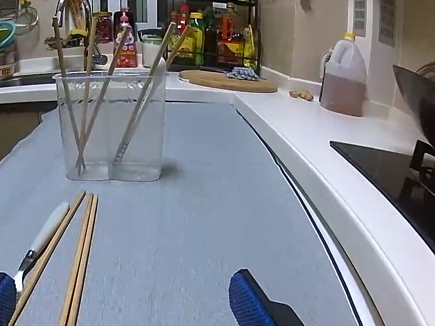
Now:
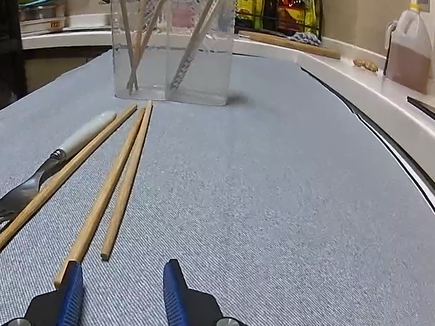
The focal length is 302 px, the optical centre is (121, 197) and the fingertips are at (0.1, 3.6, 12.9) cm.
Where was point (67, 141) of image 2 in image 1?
[36, 240]
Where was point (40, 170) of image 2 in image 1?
[20, 269]
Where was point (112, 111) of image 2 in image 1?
[66, 202]
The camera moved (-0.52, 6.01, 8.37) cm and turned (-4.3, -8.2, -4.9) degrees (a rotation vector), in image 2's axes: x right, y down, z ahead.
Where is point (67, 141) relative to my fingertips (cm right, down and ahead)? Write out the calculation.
Match in image 1: (36, 240)
Lens distortion: small
With the camera's turn undone = (36, 240) rotated by (4.3, 8.2, 4.9) degrees = (79, 211)
Disparity in y = 211 − 141 = 70 px
Pixels from centre = 211 − 197 = 14 px
Depth = (focal length × move down − pixels from centre × move ahead) ÷ disparity = (302 × 6.01 − 14 × 8.37) ÷ 70 = (1815.02 − 117.18) ÷ 70 = 1697.84 ÷ 70 = 24.3 cm
Right of the camera ≈ -4.4 cm
Down from the camera ≈ -4.7 cm
Offset = (right, down, depth) − fingertips = (-4.4, -4.7, 24.3) − (0.1, 3.6, 12.9) = (-4.5, -8.3, 11.4) cm
Between the fingers? no
